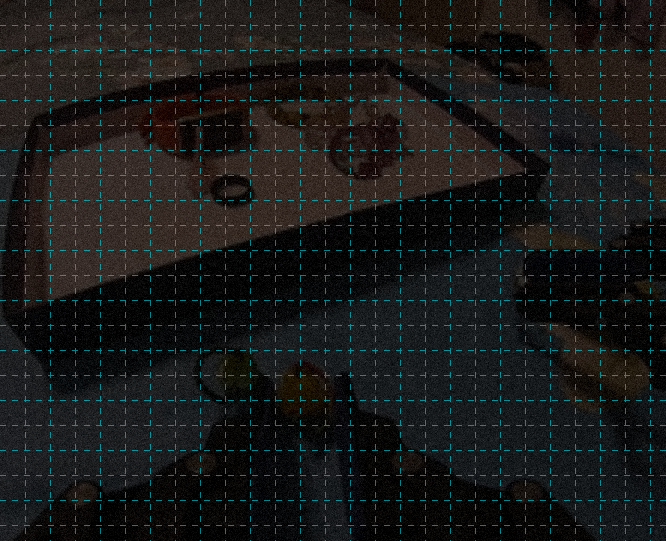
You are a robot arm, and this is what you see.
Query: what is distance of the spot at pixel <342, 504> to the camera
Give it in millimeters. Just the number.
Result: 109
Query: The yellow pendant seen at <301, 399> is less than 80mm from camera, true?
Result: No
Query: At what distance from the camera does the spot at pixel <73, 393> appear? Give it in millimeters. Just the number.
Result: 117
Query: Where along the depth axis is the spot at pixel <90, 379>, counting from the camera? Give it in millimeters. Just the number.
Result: 123
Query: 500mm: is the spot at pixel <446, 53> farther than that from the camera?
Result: Yes
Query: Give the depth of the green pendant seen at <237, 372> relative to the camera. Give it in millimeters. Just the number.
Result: 127
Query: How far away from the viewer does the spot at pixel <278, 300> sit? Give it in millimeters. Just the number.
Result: 161
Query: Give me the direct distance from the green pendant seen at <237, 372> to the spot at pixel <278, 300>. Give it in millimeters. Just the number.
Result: 42
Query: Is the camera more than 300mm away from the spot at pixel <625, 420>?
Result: No
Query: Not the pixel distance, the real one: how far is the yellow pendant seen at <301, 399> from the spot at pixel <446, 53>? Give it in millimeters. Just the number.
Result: 979
